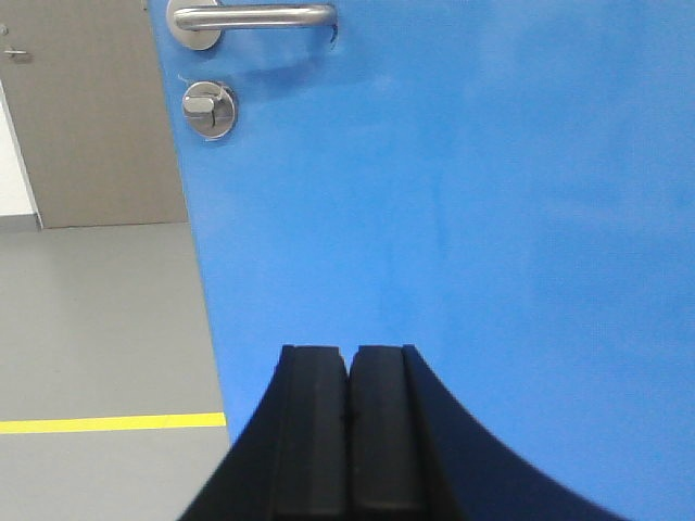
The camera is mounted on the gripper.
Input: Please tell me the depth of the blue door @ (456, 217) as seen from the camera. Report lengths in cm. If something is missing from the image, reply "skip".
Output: ~53.4 cm
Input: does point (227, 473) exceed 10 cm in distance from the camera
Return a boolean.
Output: False
